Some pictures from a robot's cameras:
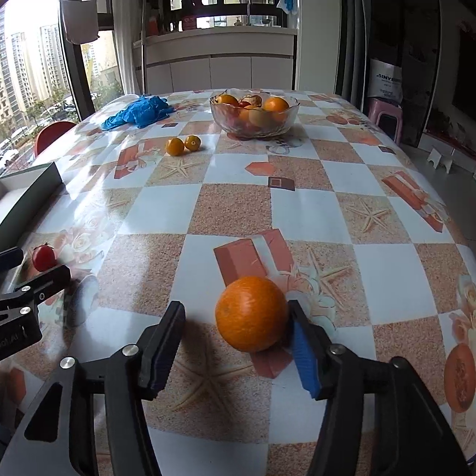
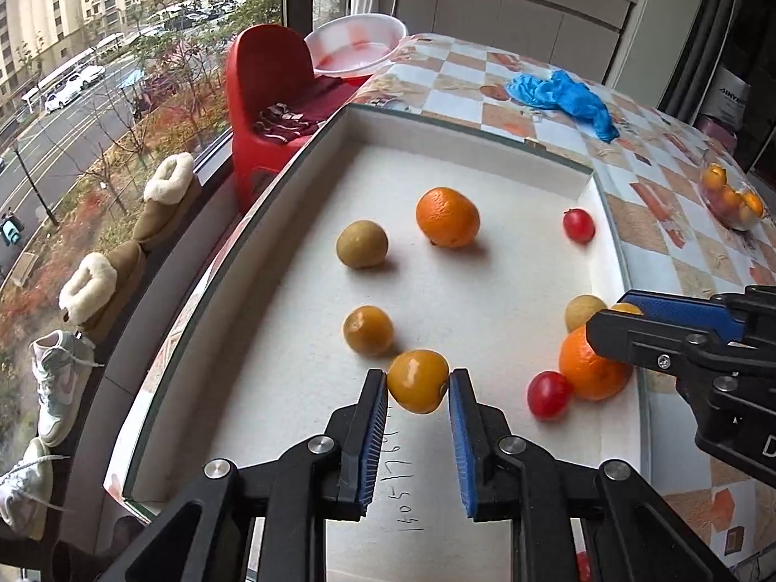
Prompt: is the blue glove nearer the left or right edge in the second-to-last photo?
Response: left

